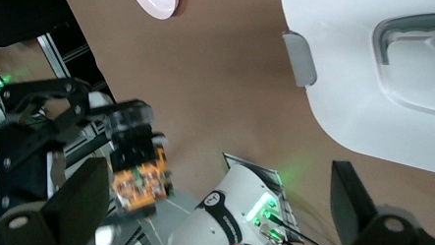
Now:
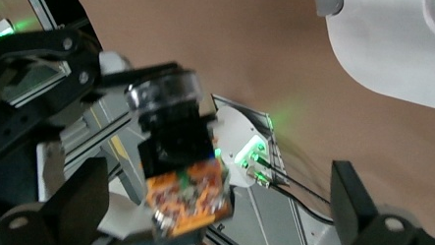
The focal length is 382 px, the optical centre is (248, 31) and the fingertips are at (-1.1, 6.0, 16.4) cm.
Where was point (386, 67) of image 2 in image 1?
[358, 130]
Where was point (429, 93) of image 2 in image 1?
[396, 152]
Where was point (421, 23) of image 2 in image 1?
[378, 92]
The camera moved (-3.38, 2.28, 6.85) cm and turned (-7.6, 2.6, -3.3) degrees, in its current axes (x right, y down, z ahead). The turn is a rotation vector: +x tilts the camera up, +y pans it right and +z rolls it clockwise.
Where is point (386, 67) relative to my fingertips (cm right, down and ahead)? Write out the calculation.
In image 1: (358, 130)
Lens distortion: small
Corrected for the turn = (358, 130) rotated by (7.6, -2.6, 3.3) degrees = (333, 82)
Parallax in x = 333 − 386 = -53 px
Pixels from centre = 333 − 248 = 85 px
Depth = (focal length × move right − pixels from centre × move ahead) ÷ parallax = (382 × (-3.38) − 85 × 6.85) ÷ (-53) = (-1291.16 − 582.25) ÷ (-53) = -1873.41 ÷ (-53) = 35.3 cm
Right of the camera = (x − centre x) × depth ÷ focal length = (386 − 248) × 35.3 ÷ 382 = 12.8 cm
Down from the camera = (y − centre y) × depth ÷ focal length = (67 − 31) × 35.3 ÷ 382 = 3.3 cm
From the fingertips = (right, down, depth) − fingertips = (12.8, 3.3, 35.3) − (-1.1, 6.0, 16.4) = (13.9, -2.7, 18.9) cm
Would closing now pinch that exact spot? no
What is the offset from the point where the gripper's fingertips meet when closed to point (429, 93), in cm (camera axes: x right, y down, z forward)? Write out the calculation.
In image 1: (396, 152)
Lens distortion: small
Corrected for the turn = (396, 152) rotated by (7.6, -2.6, 3.3) degrees = (366, 104)
Parallax in x = 366 − 429 = -63 px
Pixels from centre = 366 − 248 = 118 px
Depth = (focal length × move right − pixels from centre × move ahead) ÷ parallax = (382 × (-3.38) − 118 × 6.85) ÷ (-63) = (-1291.16 − 808.3) ÷ (-63) = -2099.46 ÷ (-63) = 33.3 cm
Right of the camera ≈ 15.9 cm
Down from the camera ≈ 5.5 cm
From the fingertips = (right, down, depth) − fingertips = (15.9, 5.5, 33.3) − (-1.1, 6.0, 16.4) = (17.0, -0.5, 16.9) cm
Would closing now pinch that exact spot? no
